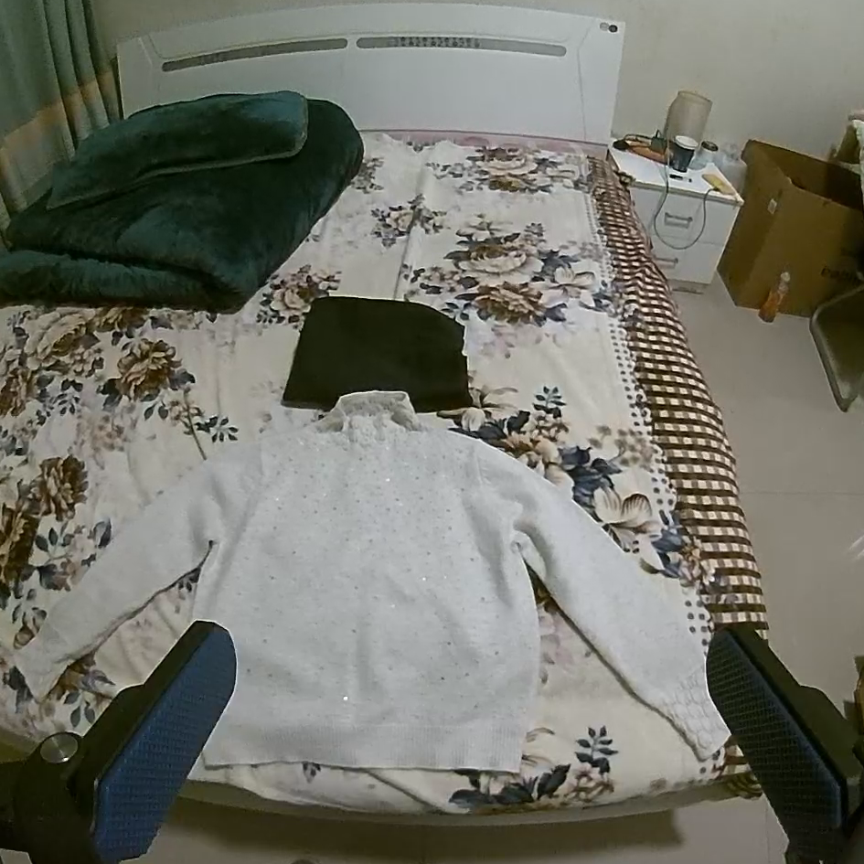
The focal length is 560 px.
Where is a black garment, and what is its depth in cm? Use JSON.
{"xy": [356, 344], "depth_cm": 94.5}
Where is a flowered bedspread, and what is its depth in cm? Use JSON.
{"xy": [56, 422], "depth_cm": 83.4}
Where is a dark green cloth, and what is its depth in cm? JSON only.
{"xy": [188, 240], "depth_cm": 96.3}
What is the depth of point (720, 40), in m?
1.40
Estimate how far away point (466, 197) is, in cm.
135.1
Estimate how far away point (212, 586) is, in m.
0.70
